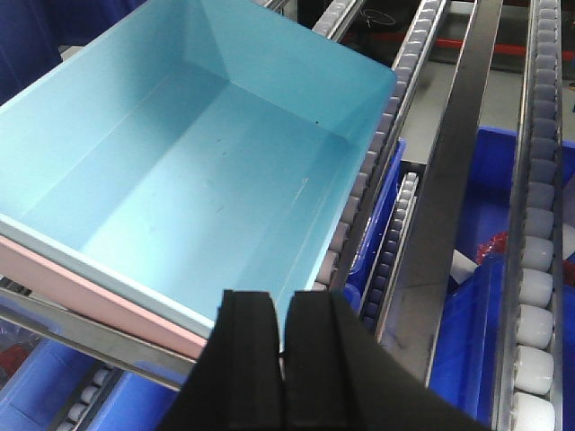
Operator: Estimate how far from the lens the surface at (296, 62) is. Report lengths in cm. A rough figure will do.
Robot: 46 cm
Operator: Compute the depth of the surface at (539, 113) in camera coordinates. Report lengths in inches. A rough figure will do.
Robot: 19 in
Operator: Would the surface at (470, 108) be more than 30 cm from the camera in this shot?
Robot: Yes
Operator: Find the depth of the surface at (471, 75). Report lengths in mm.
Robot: 578 mm
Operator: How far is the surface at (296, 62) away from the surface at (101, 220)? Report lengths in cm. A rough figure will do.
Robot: 25 cm
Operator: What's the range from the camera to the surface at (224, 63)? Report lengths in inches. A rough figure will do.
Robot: 20 in
